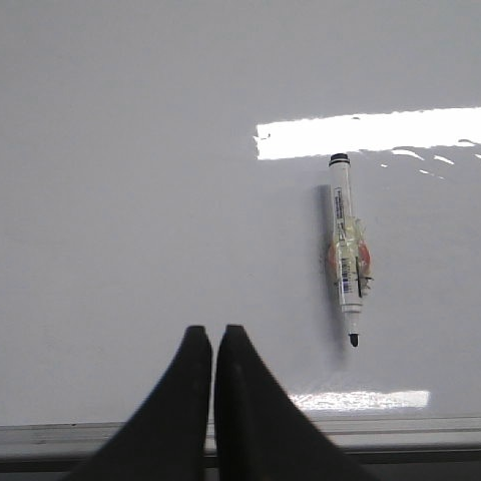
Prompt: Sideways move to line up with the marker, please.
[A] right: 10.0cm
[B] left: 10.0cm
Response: A

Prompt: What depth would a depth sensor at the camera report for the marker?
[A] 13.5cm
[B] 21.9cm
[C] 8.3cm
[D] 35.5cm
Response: D

